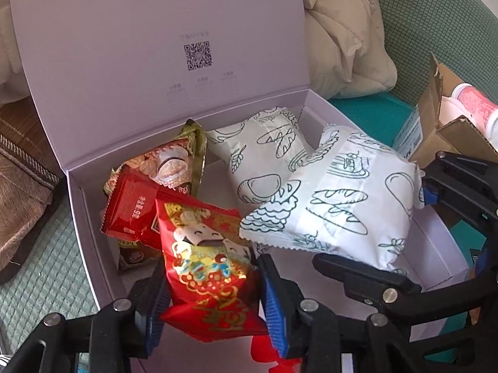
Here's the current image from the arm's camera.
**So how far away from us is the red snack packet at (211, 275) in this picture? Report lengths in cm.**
9.1 cm.

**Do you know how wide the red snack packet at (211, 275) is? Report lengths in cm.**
3.7 cm.

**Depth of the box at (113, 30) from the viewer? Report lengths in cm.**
11.1 cm.

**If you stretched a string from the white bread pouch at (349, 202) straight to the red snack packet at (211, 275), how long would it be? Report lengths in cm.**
6.6 cm.

